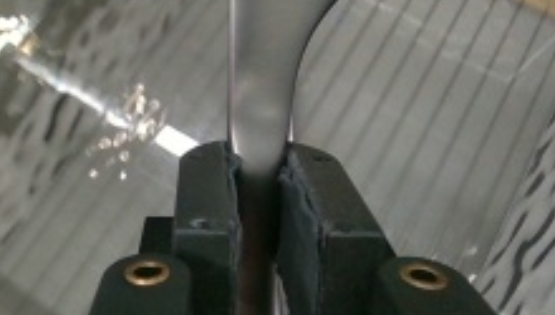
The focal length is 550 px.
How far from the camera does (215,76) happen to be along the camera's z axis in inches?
8.55

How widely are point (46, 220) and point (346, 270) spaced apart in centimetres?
14.7

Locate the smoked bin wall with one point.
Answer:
(44, 56)

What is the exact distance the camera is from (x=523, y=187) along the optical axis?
0.21 meters

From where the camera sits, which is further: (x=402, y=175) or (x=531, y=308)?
(x=402, y=175)

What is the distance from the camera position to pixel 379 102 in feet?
0.73

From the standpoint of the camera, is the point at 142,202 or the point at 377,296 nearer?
the point at 377,296

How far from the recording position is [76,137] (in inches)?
7.74

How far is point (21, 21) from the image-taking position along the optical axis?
162mm

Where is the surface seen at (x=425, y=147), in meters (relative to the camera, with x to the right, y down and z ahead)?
(0.054, -0.004, 0.216)

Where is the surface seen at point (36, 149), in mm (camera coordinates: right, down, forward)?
(-82, -3, 178)

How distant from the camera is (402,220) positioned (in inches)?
8.10

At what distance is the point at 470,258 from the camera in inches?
8.04

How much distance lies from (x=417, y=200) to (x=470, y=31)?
0.08 m

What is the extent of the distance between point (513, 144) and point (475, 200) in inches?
1.10

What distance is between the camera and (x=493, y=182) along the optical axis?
214 mm

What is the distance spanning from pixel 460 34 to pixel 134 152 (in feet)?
0.46

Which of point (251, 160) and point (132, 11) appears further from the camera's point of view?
point (132, 11)
